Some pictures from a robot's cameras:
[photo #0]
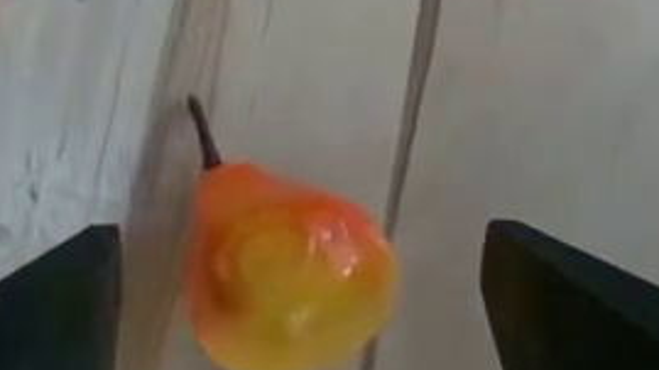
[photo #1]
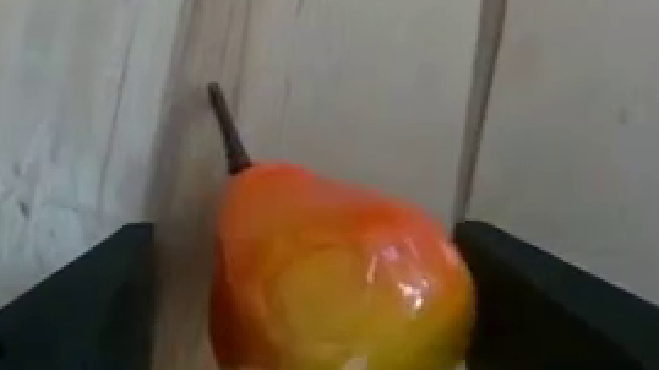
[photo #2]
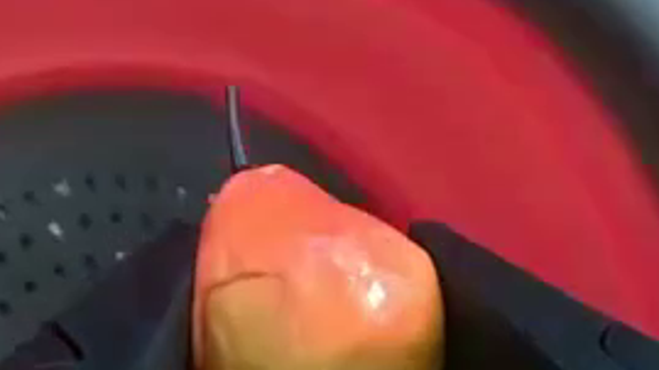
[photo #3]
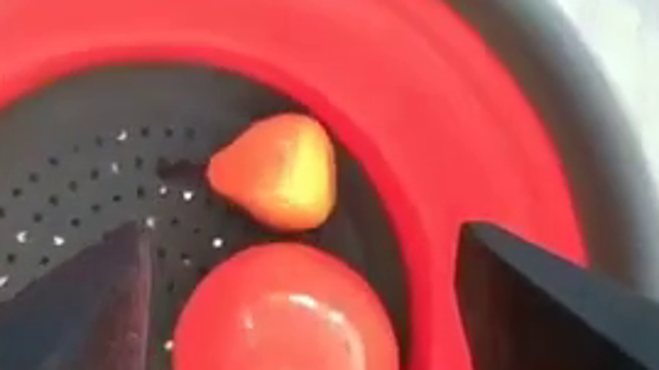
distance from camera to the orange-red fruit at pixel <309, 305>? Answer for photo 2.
8.5 centimeters.
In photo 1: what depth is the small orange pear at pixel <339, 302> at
8.6 centimeters.
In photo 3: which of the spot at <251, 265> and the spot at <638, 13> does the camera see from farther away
The spot at <638, 13>.
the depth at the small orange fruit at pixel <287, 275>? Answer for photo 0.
11.2 centimeters.
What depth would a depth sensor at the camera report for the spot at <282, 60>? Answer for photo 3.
20.8 centimeters.
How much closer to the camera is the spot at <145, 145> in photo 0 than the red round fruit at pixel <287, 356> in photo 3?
5.2 centimeters.
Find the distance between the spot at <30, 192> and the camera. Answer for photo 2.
16.2 centimeters.
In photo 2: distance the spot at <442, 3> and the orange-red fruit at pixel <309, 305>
6.7 centimeters.
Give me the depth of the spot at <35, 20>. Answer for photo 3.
18.2 centimeters.
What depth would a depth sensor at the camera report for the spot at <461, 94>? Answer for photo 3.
19.5 centimeters.
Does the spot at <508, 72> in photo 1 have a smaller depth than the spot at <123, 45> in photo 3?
Yes.
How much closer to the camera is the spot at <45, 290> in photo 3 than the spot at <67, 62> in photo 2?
6.2 centimeters.
